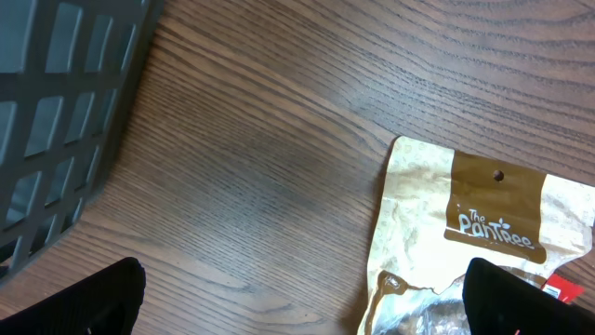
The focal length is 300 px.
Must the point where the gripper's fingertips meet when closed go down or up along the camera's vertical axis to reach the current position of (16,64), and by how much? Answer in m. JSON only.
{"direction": "up", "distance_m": 0.068}

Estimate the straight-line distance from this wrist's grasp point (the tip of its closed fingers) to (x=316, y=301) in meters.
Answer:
0.18

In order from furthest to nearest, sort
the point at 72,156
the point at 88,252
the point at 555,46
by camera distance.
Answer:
the point at 88,252 > the point at 555,46 > the point at 72,156

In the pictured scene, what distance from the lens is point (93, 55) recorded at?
0.14 meters

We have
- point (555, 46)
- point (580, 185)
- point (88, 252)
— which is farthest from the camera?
point (88, 252)

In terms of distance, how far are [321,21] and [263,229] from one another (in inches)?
6.15

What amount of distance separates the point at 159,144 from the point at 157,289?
129mm

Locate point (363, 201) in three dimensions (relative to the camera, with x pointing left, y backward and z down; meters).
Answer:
(-0.049, -0.228, 0.025)

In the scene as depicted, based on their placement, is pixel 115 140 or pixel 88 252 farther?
pixel 88 252

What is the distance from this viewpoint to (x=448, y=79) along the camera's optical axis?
0.665ft

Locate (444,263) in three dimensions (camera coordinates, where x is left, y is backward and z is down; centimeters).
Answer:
(-10.1, -20.9, 6.6)

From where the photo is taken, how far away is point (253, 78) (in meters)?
0.21

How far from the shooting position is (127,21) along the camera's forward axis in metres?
0.15

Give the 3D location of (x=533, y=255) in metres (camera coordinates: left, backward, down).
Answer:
(-0.155, -0.198, 0.058)

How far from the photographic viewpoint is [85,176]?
0.18 m

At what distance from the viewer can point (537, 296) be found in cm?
6.8

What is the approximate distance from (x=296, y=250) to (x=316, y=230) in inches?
0.97

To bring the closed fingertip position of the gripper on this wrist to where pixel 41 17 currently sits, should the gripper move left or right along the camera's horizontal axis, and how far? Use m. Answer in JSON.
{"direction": "left", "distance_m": 0.085}

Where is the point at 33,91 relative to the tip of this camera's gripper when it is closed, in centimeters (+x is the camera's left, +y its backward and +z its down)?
(9.7, -1.5, -6.2)

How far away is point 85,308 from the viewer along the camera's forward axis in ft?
0.23

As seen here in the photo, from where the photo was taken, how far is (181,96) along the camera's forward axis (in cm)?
21.5

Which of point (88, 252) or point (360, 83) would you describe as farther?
point (88, 252)

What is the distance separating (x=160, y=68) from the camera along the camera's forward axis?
0.692ft

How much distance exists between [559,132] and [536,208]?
2.17 inches

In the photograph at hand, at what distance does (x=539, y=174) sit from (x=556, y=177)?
13 millimetres

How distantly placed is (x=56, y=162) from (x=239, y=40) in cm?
12.8
